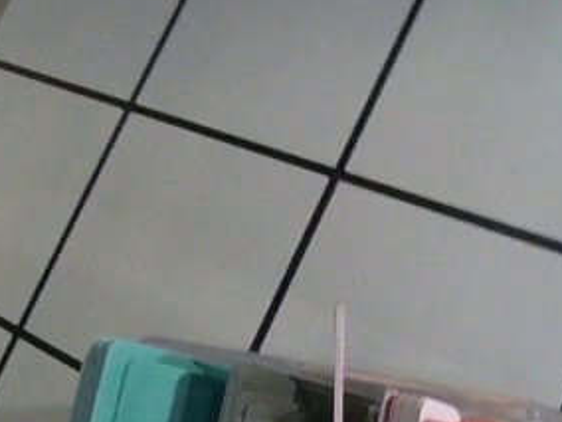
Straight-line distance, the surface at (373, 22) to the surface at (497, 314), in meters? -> It comes to 0.12 m.
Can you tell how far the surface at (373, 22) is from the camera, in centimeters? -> About 29 cm.
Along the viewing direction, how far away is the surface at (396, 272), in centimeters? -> The camera is 25 cm from the surface at (396, 272).
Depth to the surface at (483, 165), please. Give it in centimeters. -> 25 cm or so.
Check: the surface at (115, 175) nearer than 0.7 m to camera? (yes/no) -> Yes.
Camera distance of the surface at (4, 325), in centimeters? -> It's roughly 31 cm from the lens.
